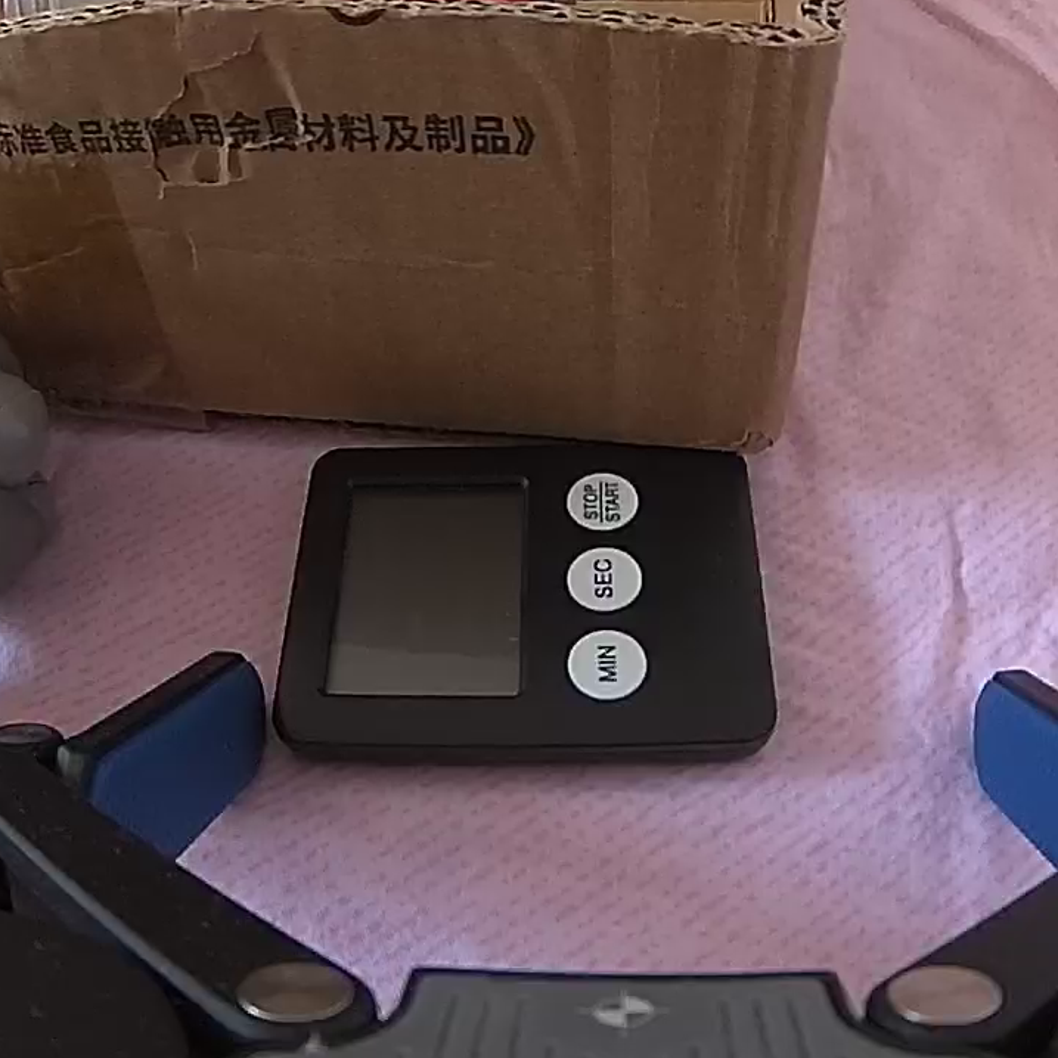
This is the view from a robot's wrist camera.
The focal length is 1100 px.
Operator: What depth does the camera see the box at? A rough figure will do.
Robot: About 143 millimeters.
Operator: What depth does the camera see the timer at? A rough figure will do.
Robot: About 152 millimeters.
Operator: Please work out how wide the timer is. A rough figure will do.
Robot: About 68 millimeters.
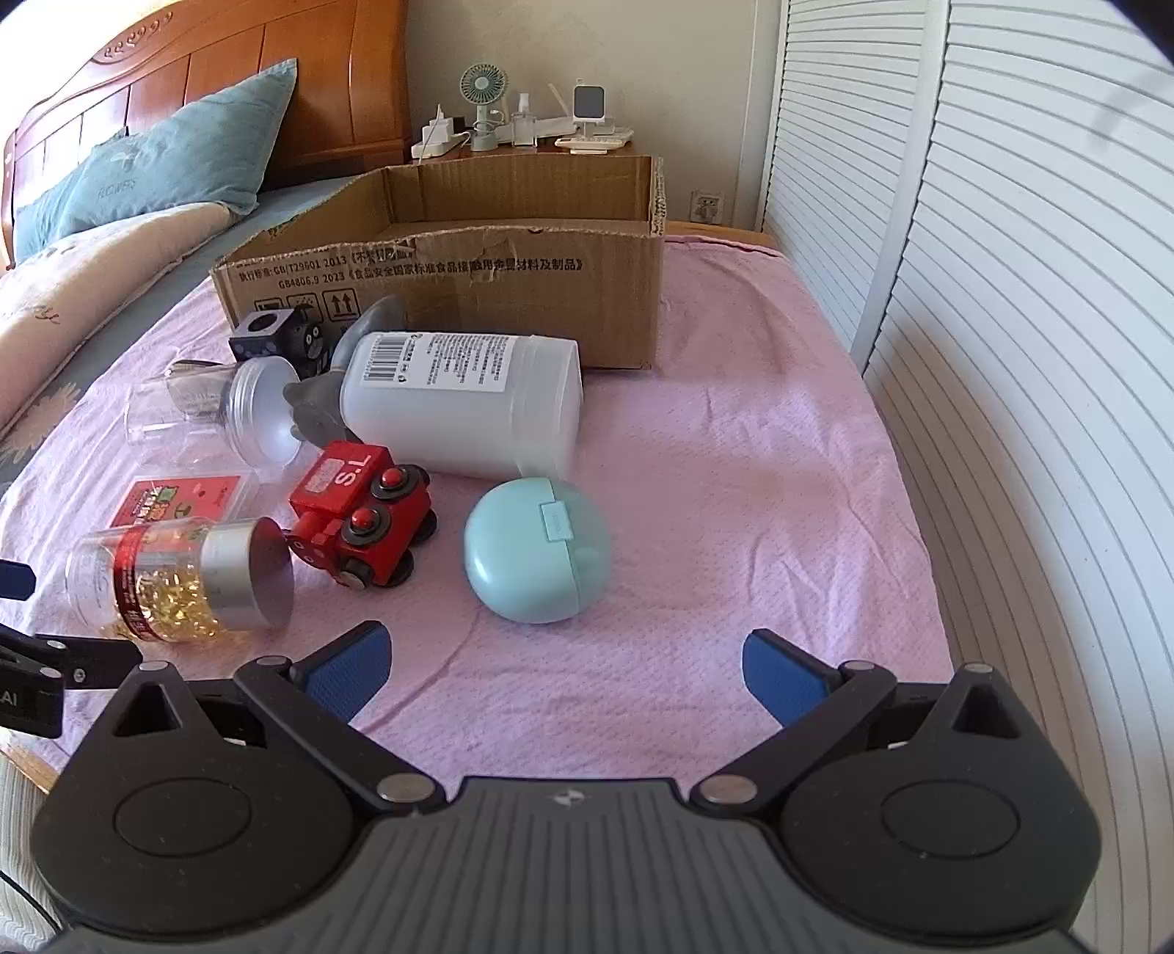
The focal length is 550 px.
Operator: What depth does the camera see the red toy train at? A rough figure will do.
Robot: About 175 millimeters.
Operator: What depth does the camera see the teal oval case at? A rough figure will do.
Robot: About 176 millimeters.
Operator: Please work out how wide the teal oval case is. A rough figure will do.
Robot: About 49 millimeters.
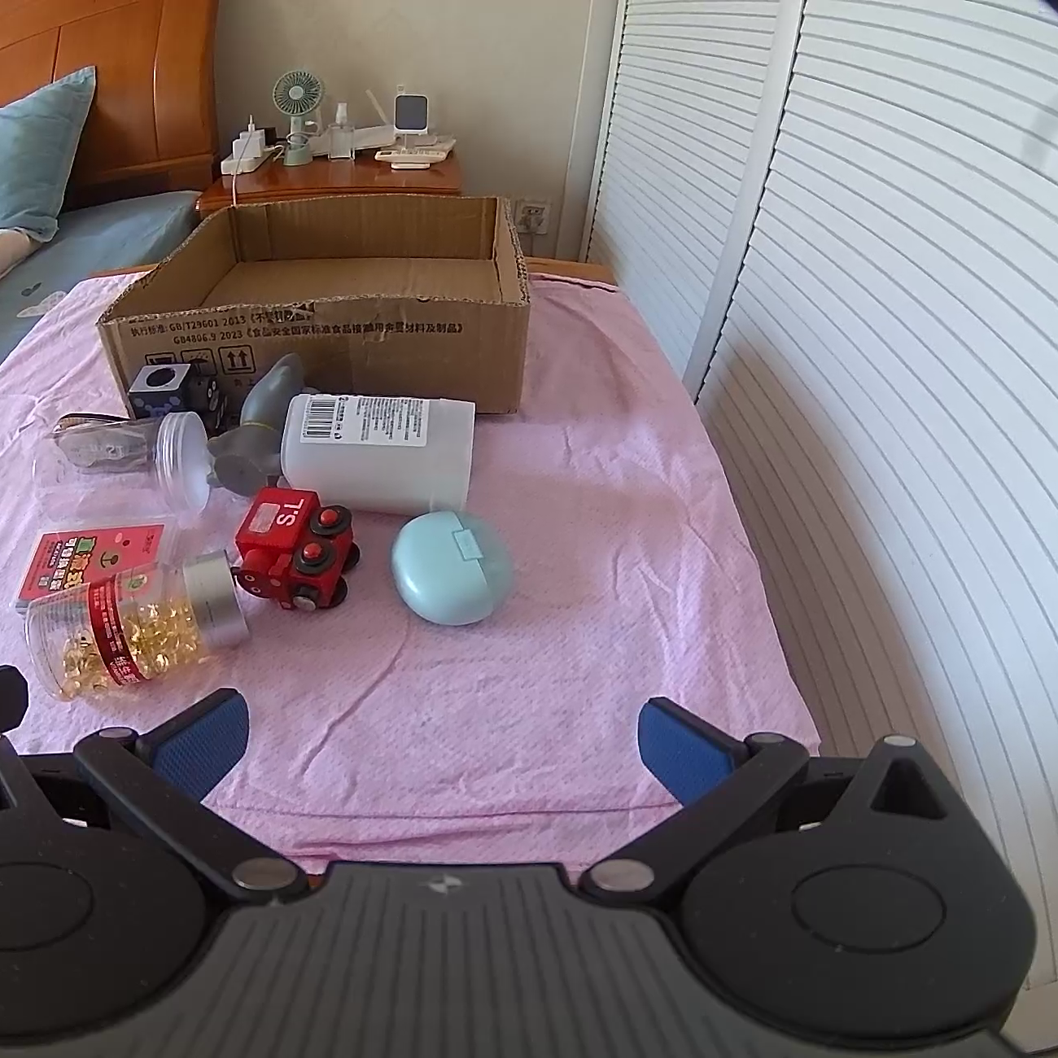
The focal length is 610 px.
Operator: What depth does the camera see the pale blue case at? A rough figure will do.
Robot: About 254 millimeters.
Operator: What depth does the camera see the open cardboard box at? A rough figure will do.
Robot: About 314 millimeters.
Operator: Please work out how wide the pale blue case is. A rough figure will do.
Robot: About 51 millimeters.
